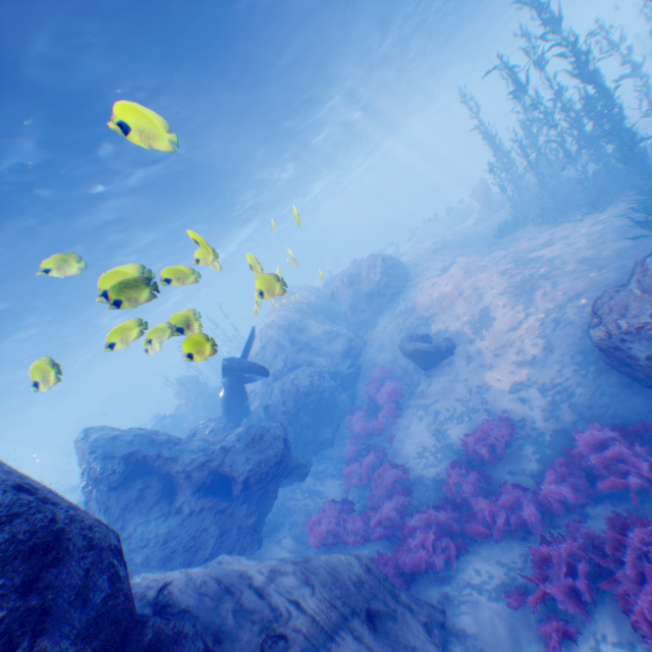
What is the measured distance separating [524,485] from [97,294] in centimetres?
2666

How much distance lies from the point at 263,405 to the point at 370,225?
46.3 m

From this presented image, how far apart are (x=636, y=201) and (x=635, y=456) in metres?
9.24

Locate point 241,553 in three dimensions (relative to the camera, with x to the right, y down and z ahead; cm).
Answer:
(-252, 682, 976)

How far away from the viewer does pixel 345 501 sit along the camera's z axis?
10.1 meters

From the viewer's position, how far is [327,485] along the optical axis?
41.6ft

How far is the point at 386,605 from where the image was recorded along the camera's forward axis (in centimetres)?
538

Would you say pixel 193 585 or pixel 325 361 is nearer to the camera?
pixel 193 585

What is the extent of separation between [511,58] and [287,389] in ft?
204

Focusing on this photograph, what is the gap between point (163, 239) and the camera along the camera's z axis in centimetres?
2231

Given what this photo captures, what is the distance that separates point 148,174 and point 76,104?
5.29m

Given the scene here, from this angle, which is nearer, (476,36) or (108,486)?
(108,486)

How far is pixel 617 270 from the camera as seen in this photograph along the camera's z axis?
30.2 ft

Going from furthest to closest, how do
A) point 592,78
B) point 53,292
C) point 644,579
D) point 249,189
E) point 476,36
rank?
point 476,36
point 249,189
point 53,292
point 592,78
point 644,579

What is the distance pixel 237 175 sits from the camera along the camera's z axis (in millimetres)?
21125

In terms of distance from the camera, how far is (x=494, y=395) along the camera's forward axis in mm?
10195

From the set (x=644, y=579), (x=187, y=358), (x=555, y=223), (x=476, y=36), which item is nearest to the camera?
(x=187, y=358)

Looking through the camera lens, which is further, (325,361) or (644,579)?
(325,361)

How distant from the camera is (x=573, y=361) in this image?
345 inches

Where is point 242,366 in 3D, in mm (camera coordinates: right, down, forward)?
(-3104, 1504, 12188)

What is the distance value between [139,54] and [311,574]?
13.5 meters

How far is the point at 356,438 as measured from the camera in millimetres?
13820

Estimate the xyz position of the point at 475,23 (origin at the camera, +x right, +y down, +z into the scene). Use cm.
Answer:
(1165, -2358, 2545)
